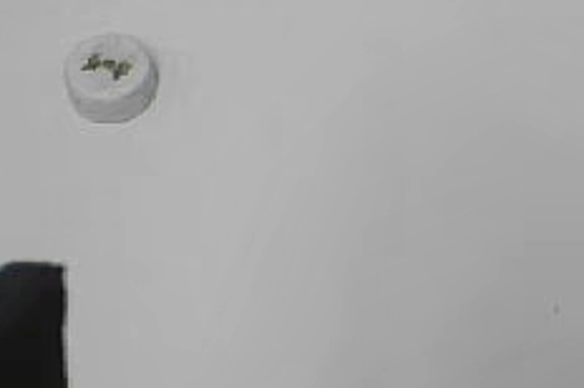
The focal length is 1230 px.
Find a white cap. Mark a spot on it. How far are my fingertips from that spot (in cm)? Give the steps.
Where the fingertips would meet: at (357, 349), depth ≈ 12.1 cm
White cap: at (114, 79), depth ≈ 40.7 cm
Ahead = object depth − fingertip depth = 40.7 − 12.1 = 28.6 cm
Right of the fingertips ≈ -8.3 cm
Down from the fingertips ≈ -2.9 cm
Straight-line distance = √(ahead² + right² + down²) = √(28.6² + (-8.3)² + (-2.9)²) = 29.9 cm
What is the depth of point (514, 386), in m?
0.36
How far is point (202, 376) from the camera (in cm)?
35.9
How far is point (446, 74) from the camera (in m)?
0.42
